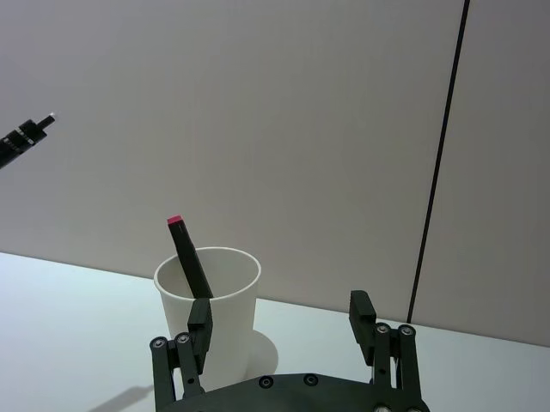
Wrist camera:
**Tell me the distance from the viewpoint to the red cap at [175, 220].
A) 31 centimeters B) 14 centimeters**
A

**If I'm looking through this camera, how far away is the pen holder at [230, 330]?
A) 53 centimeters B) 14 centimeters C) 27 centimeters**
C

**So how far away from us is pixel [485, 297] in this picture?
A) 19 centimeters B) 35 centimeters**
B

**How far from the camera would you say pixel [342, 171] is?
A) 77 centimeters B) 16 centimeters C) 35 centimeters**
C

